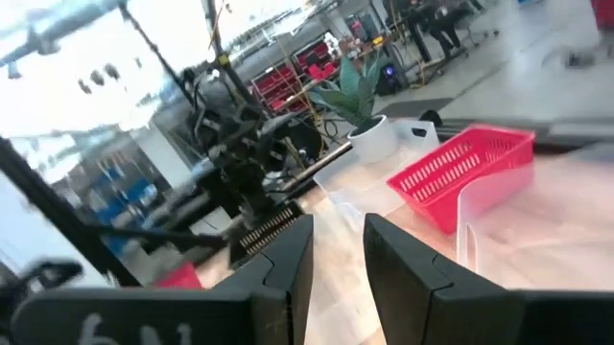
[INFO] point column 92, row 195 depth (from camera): 11.0 ft
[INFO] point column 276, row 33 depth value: 11.7 ft
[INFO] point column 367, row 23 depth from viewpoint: 11.2 ft
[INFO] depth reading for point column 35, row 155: 10.4 ft
